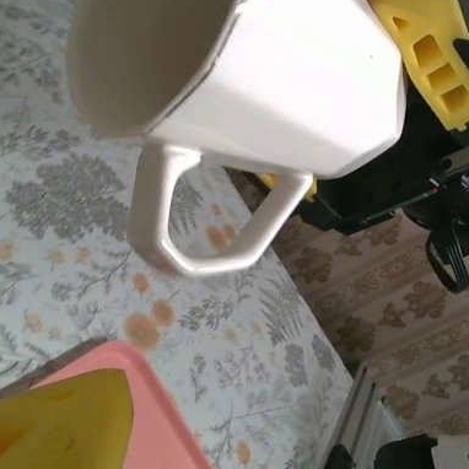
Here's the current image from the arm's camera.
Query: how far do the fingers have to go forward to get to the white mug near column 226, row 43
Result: Around 45 mm to go.
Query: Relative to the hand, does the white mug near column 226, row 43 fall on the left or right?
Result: Pretty sure it's left.
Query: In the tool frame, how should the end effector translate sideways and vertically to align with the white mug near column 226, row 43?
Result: Shift 18 mm left and 59 mm up.
